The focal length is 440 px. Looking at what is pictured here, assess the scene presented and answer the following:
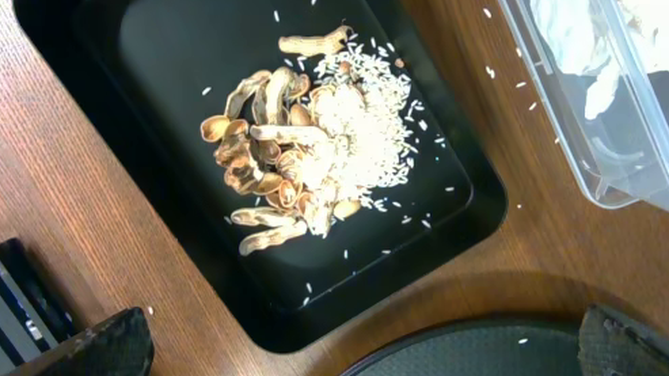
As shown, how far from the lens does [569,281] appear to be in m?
0.321

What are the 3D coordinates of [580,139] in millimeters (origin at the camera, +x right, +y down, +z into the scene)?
(173, -34, 296)

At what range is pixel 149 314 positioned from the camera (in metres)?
0.330

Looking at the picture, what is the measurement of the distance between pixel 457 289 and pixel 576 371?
116mm

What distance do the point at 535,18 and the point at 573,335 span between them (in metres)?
0.232

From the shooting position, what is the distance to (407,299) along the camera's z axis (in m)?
0.325

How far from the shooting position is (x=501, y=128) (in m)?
0.301

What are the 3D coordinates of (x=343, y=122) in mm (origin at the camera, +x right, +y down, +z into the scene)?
(7, -44, 299)

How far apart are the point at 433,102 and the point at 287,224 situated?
5.17 inches

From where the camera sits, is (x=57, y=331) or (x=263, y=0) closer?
(x=263, y=0)

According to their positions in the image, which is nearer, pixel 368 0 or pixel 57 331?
pixel 368 0

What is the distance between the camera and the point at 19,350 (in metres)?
0.316

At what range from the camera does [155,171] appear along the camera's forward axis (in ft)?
0.983

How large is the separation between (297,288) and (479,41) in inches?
8.51

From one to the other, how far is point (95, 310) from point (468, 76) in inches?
12.28

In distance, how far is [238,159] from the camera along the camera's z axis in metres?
0.302

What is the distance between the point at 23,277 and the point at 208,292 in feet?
0.396

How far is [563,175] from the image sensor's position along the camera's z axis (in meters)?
0.307

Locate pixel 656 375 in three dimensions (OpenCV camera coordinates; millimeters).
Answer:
(52, 30, 68)

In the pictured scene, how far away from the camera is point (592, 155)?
0.978 feet

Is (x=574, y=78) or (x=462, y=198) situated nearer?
(x=574, y=78)
